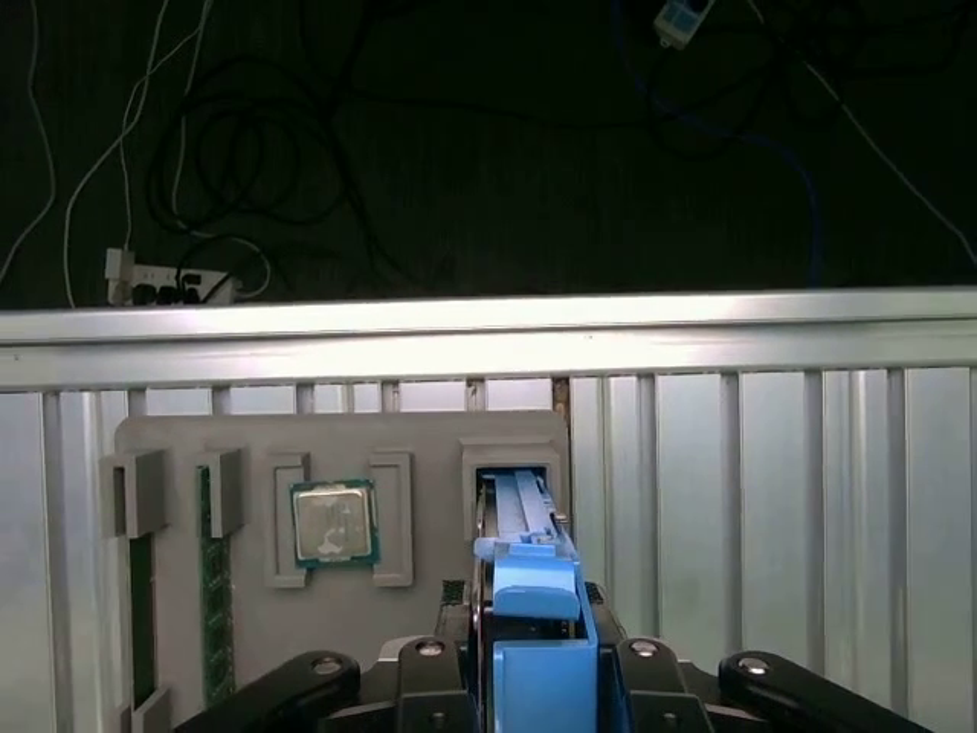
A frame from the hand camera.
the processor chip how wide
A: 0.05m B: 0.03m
B

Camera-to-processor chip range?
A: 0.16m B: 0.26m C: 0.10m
B

